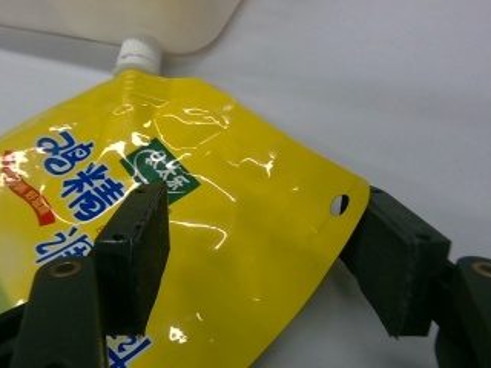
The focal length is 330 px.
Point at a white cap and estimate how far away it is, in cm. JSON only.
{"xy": [140, 52], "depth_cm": 15.5}
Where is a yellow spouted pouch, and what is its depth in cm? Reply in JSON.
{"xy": [9, 209], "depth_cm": 13.1}
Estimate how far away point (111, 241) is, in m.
0.067
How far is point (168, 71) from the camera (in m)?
0.175
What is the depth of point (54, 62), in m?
0.199
